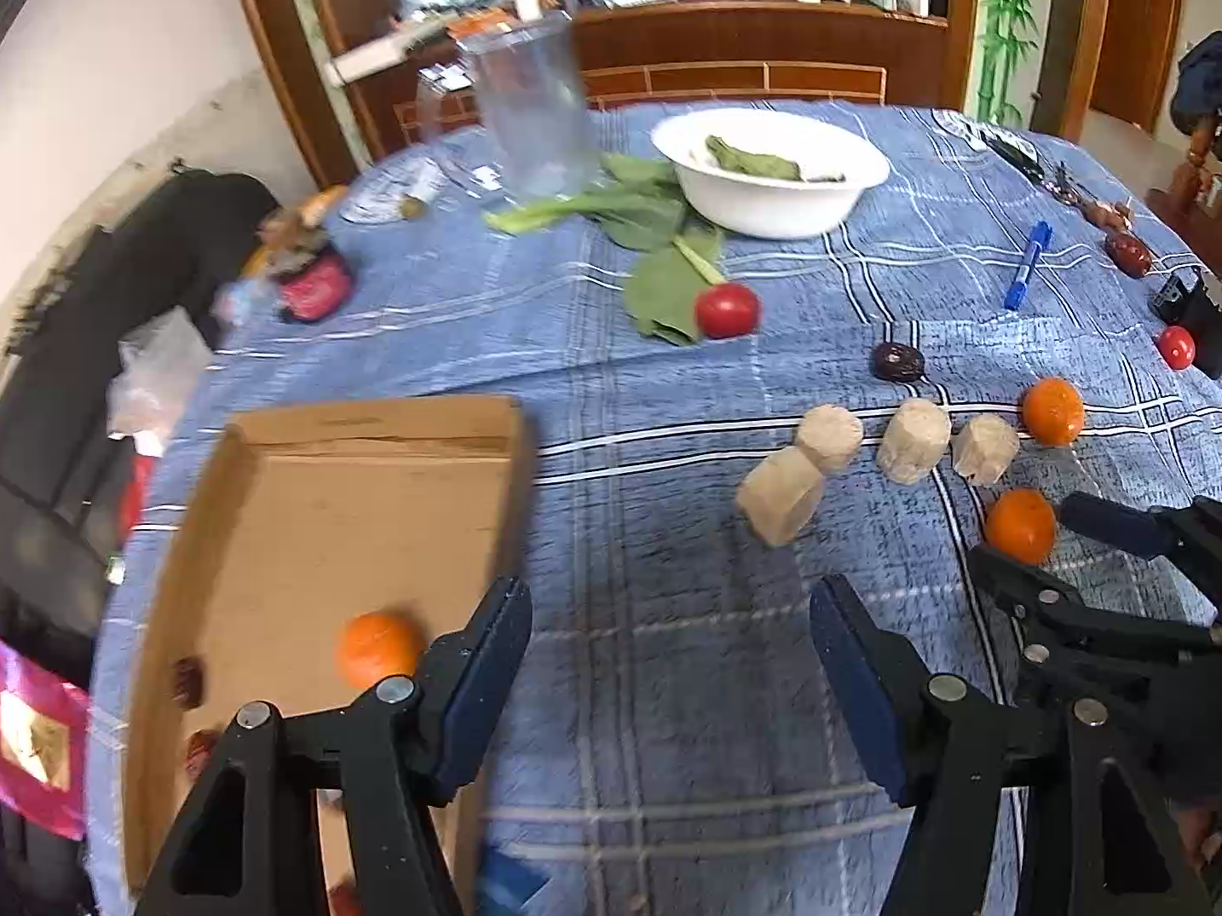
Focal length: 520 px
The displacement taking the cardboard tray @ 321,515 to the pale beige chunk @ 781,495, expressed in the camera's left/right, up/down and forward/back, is 22.0 centimetres to the right, 1.8 centimetres up and 4.2 centimetres back.
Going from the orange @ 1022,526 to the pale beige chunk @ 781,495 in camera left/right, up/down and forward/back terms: 9.7 centimetres to the left, 1.3 centimetres up and 1.6 centimetres forward.
